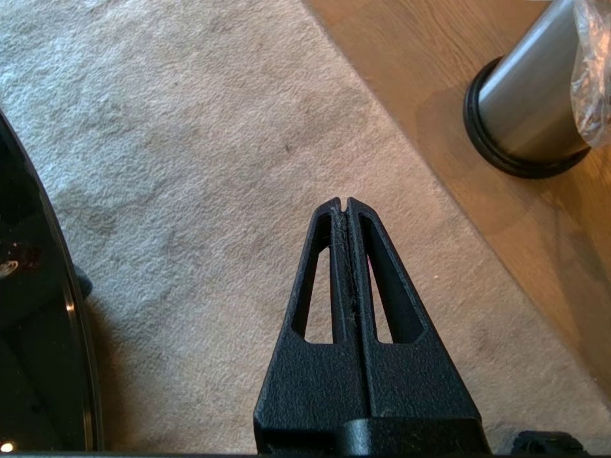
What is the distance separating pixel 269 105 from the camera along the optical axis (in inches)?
29.95

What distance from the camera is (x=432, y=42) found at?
795 mm

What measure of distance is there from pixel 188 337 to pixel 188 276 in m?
0.097

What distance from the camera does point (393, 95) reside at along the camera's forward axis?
770 millimetres

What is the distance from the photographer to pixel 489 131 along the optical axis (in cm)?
72.7

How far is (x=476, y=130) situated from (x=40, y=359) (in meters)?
0.709

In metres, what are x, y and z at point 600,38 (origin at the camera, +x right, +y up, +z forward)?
(0.294, 0.191, 0.425)

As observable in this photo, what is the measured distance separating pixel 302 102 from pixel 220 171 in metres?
0.191

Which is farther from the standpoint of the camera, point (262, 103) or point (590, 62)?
point (262, 103)

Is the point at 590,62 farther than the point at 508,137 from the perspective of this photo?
No

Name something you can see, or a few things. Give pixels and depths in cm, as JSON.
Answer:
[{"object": "lined steel bin", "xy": [525, 119], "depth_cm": 64.3}]

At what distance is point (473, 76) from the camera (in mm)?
782

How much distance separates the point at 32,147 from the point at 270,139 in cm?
41.2

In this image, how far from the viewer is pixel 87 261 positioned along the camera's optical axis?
70.4 centimetres

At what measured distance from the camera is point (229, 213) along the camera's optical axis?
0.719 metres

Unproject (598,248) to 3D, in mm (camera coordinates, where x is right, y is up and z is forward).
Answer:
(493, -34, 712)

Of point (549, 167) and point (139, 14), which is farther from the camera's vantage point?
point (139, 14)

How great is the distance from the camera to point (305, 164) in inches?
29.06
